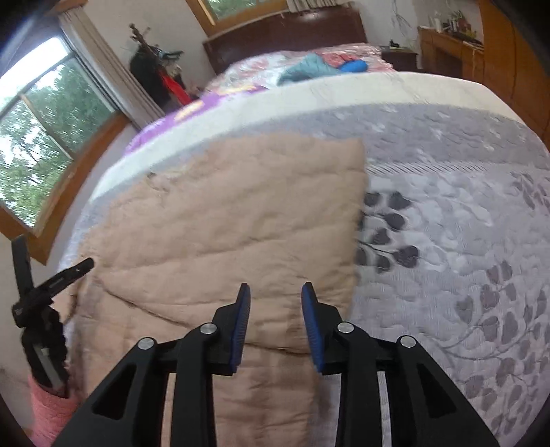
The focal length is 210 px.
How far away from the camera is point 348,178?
0.168 metres

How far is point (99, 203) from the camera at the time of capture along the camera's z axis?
51.7 centimetres

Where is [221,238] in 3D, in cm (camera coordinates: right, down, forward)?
(-5.1, 0.3, 20.0)

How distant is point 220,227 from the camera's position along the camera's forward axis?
21.0cm

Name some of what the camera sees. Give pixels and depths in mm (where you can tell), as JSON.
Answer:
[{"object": "dark headboard", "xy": [285, 31]}, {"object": "jacket", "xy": [240, 224], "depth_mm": 200}, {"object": "black bracket", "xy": [51, 285]}, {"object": "leaf-patterned bedspread", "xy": [463, 240]}]

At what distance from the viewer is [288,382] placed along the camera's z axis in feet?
0.411

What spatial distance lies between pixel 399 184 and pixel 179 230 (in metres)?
0.258

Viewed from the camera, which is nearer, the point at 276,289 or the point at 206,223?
the point at 276,289

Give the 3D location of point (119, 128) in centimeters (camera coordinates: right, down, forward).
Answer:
(-137.7, -94.0, 131.4)

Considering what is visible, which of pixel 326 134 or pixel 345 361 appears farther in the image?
pixel 326 134

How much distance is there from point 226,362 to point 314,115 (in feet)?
1.134

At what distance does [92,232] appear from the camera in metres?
0.369

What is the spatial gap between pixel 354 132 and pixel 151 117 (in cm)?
201.4

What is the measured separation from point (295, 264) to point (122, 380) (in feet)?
0.433

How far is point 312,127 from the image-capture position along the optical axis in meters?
0.285

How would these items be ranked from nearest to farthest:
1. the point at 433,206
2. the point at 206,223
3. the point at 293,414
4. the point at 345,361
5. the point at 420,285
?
the point at 345,361, the point at 293,414, the point at 420,285, the point at 433,206, the point at 206,223

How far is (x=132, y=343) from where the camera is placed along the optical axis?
0.613ft

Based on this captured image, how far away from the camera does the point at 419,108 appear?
23.3cm
